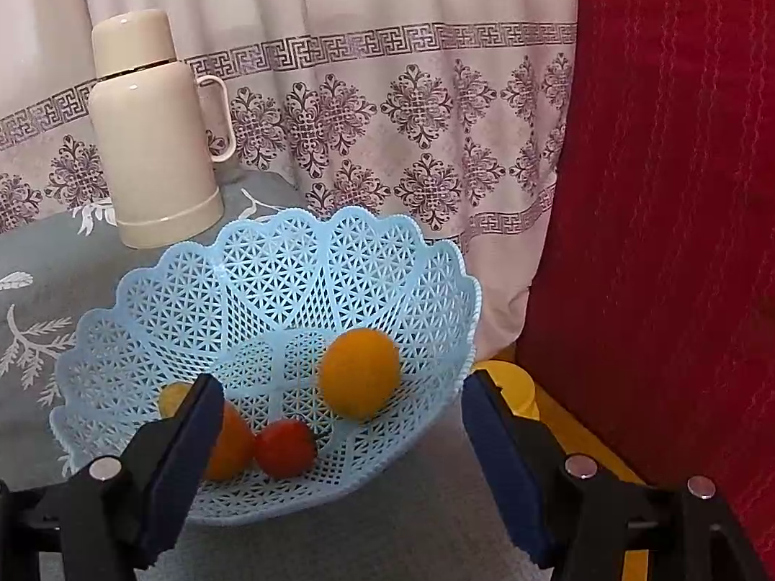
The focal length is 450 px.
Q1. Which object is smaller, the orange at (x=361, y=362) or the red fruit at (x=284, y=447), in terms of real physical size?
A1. the red fruit

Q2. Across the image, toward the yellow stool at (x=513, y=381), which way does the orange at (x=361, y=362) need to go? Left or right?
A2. right

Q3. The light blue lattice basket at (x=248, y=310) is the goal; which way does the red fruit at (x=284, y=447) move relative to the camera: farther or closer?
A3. farther

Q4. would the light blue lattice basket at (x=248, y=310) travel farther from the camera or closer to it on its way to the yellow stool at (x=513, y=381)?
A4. farther

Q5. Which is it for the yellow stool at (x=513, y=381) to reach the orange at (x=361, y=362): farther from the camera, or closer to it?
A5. closer

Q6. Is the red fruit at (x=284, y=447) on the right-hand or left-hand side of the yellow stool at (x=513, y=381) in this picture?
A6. left

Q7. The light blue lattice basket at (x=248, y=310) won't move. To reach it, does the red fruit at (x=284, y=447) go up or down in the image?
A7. up

